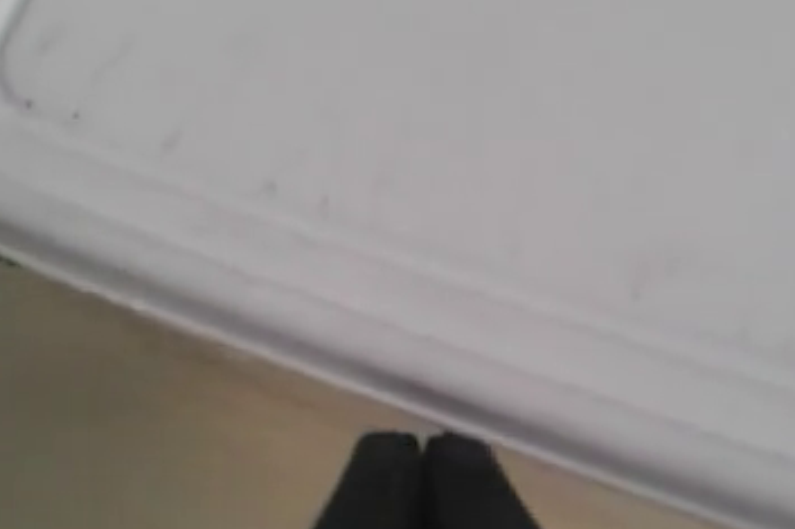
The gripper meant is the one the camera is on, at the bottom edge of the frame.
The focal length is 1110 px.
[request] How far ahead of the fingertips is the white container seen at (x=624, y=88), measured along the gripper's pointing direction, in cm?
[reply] 2.7 centimetres
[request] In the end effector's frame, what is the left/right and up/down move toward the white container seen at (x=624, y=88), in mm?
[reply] right by 24 millimetres and up by 40 millimetres
